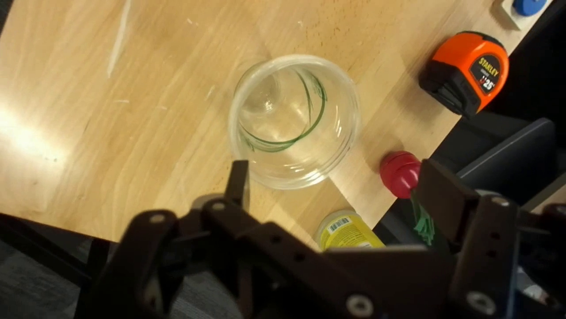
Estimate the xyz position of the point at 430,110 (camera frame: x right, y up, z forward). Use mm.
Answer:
(184, 57, 409)

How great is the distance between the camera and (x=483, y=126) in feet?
4.236

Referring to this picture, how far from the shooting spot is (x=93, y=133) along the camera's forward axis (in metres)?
0.291

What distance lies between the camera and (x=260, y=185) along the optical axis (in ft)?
1.235

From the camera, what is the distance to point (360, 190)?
0.432m

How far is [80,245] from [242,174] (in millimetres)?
1245

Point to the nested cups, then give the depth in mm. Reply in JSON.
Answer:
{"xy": [294, 122], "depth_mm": 352}

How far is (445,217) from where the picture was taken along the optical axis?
0.459ft

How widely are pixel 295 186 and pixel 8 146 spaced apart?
0.267 m

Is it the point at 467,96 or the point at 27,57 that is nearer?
the point at 27,57

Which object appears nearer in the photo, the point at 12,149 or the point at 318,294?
the point at 318,294

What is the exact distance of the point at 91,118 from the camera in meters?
0.284

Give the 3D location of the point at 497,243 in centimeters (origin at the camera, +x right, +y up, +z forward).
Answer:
(5.8, -2.4, 8.9)

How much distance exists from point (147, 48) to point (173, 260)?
22.8cm

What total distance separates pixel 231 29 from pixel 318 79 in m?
0.102

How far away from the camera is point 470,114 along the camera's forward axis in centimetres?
36.8

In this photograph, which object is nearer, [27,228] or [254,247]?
[254,247]

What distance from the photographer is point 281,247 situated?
8.6 centimetres
